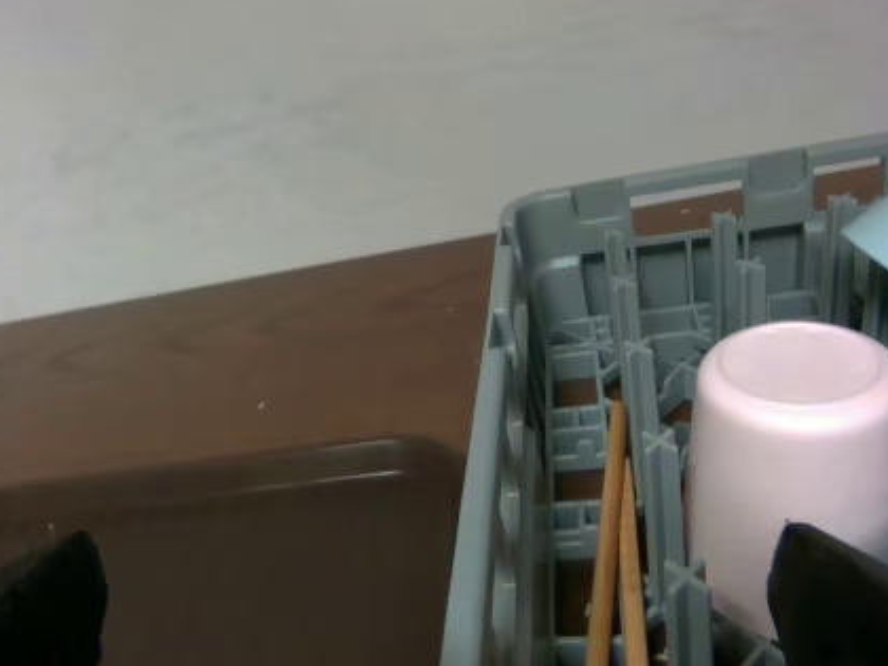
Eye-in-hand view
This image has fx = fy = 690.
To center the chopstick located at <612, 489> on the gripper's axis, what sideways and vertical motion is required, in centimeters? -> Right by 7.9 cm / down by 10.7 cm.
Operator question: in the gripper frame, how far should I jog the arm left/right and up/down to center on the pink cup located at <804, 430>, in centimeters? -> Right by 10.5 cm / down by 3.1 cm.
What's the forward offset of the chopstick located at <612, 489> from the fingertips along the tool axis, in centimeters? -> 16.4 cm.
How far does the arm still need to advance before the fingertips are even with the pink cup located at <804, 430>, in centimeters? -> 8.9 cm.
